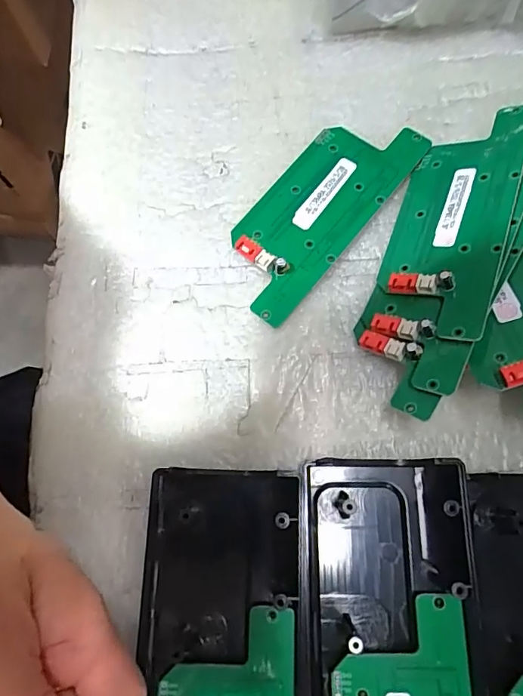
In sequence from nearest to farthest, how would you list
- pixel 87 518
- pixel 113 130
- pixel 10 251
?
1. pixel 87 518
2. pixel 113 130
3. pixel 10 251

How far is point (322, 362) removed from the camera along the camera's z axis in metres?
0.233

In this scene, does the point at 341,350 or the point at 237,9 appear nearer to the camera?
the point at 341,350

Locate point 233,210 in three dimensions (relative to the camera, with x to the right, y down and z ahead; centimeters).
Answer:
(-1.6, -7.6, 25.9)

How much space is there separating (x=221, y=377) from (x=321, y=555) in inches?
3.70

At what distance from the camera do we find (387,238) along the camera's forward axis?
0.250 meters

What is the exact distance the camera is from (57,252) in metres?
0.261

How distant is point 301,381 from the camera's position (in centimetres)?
23.0

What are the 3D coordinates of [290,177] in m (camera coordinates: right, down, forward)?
(0.016, -0.094, 0.259)

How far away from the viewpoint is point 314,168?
25.9 centimetres

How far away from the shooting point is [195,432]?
224mm

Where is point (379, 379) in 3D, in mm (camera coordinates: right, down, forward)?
(58, 15, 231)

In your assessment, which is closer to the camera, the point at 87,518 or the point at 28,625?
the point at 28,625

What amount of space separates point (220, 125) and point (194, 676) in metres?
0.275

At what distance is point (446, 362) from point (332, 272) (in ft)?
0.247

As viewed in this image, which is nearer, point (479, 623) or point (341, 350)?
point (479, 623)

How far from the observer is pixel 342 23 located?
0.287 metres

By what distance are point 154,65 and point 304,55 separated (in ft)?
0.299

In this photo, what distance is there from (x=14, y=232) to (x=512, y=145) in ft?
3.762

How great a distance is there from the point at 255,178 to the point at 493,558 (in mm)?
220

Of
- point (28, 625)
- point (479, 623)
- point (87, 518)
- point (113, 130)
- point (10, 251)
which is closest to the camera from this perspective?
point (28, 625)

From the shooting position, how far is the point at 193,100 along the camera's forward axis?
0.277 metres

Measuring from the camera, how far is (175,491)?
21.3 cm
